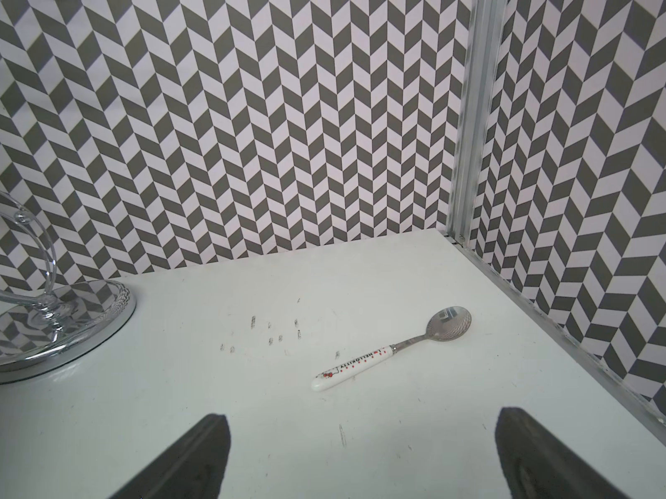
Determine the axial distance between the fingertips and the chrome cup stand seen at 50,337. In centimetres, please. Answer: 17.1 cm.
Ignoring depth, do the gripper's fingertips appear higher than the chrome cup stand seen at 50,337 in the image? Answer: No.
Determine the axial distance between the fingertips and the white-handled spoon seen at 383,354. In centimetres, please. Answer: 14.7 cm.
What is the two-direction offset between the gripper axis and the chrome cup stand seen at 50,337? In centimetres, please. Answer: Left by 31.8 cm; down by 12.2 cm.
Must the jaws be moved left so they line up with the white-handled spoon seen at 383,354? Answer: No.
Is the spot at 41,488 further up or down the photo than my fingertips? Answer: Down.
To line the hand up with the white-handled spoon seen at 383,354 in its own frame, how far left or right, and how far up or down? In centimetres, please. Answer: Right by 4.2 cm; down by 11.8 cm.
